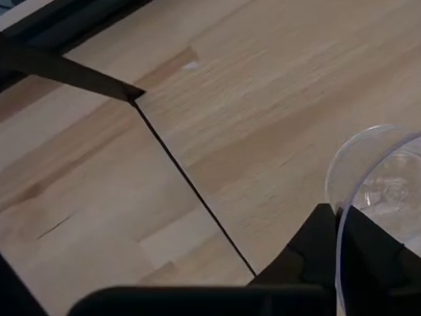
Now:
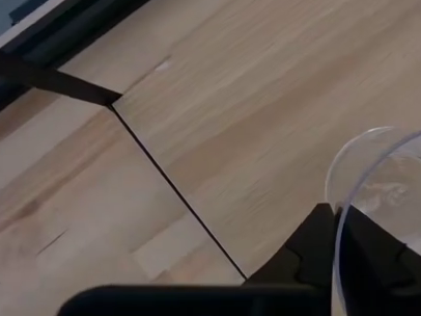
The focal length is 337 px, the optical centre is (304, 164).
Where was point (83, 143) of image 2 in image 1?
[93, 128]
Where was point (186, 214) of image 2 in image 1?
[196, 206]
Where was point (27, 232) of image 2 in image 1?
[29, 215]
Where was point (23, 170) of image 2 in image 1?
[27, 152]
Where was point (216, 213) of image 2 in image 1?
[234, 210]
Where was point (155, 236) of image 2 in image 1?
[163, 227]
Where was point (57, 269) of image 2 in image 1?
[60, 255]
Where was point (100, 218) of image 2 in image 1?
[107, 206]
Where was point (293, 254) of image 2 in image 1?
on the gripper
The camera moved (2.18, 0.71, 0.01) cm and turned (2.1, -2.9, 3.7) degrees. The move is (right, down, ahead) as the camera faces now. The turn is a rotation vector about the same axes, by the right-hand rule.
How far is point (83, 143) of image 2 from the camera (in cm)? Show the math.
Match in image 1: (93, 128)
Lens distortion: small
Without the rotation = (93, 128) rotated by (-2.1, 2.9, -3.7) degrees = (115, 154)
Parallax in x = 115 - 83 = 32 px
Pixels from centre = 115 - 304 = -189 px
Depth = (focal length * move right - pixels from centre * move ahead) / parallax = (337 * 2.18 - (-189) * 0.01) / 32 = (734.66 - (-1.89)) / 32 = 736.55 / 32 = 23.0 cm
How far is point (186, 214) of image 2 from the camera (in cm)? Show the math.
Match in image 1: (196, 206)
Lens distortion: small
Without the rotation = (196, 206) rotated by (-2.1, 2.9, -3.7) degrees = (217, 224)
Parallax in x = 217 - 186 = 31 px
Pixels from centre = 217 - 304 = -87 px
Depth = (focal length * move right - pixels from centre * move ahead) / parallax = (337 * 2.18 - (-87) * 0.01) / 31 = (734.66 - (-0.87)) / 31 = 735.53 / 31 = 23.7 cm
